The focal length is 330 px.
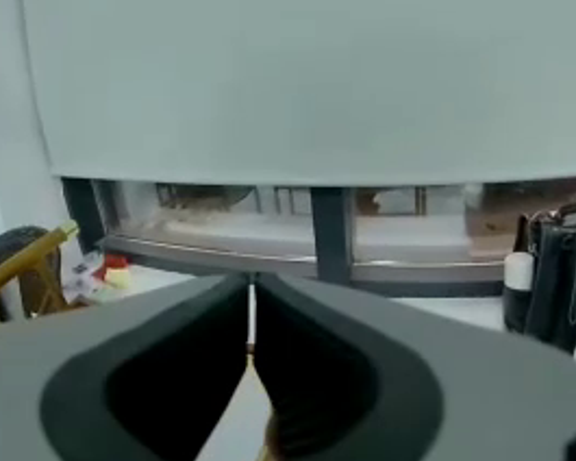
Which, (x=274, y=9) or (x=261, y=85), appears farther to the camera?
(x=261, y=85)

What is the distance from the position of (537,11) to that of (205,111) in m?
0.72

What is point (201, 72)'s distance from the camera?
648 mm

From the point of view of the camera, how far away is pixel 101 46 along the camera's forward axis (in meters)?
0.67

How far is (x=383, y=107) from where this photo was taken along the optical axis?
1.970ft

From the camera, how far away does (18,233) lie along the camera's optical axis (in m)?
0.81

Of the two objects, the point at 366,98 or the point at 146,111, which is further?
the point at 146,111

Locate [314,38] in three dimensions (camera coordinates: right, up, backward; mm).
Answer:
(58, 363, -560)

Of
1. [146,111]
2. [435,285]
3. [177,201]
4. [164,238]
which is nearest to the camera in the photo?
[146,111]

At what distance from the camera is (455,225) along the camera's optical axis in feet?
3.42

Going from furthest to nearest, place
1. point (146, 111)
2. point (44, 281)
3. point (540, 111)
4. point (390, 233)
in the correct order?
point (390, 233)
point (146, 111)
point (540, 111)
point (44, 281)

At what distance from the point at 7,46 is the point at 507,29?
1.32m

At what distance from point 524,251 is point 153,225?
1261mm

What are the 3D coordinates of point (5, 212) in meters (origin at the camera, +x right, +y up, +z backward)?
(-0.868, -0.005, -0.839)

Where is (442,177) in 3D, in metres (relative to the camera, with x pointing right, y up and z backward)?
(0.312, 0.093, -0.643)

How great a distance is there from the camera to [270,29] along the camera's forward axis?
56.8cm

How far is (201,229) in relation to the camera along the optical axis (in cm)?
125.1

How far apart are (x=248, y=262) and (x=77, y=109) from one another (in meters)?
0.70

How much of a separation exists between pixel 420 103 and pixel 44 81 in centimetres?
104.6

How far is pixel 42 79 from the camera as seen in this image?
0.78 m

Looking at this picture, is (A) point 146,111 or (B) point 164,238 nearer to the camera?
(A) point 146,111

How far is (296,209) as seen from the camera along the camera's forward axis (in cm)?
117.0

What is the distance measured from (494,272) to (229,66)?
866mm
